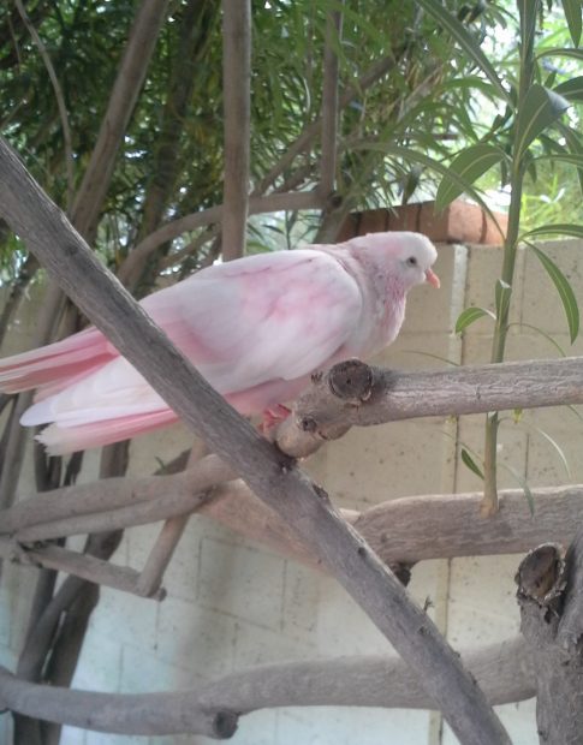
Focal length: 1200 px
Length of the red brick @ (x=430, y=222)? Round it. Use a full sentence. The real-world length of the red brick @ (x=430, y=222) comes to approximately 18 centimeters.
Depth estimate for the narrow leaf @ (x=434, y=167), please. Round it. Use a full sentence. Relative to the camera, the narrow leaf @ (x=434, y=167) sits at a depth of 85 centimeters.
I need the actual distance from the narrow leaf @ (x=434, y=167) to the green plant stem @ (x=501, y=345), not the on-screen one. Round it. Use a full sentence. The direct distance between the narrow leaf @ (x=434, y=167) and the green plant stem @ (x=501, y=345) works out to 13 centimeters.
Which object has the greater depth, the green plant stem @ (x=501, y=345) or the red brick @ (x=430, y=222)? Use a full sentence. Between the green plant stem @ (x=501, y=345) and the red brick @ (x=430, y=222), the object deeper in the scene is the red brick.
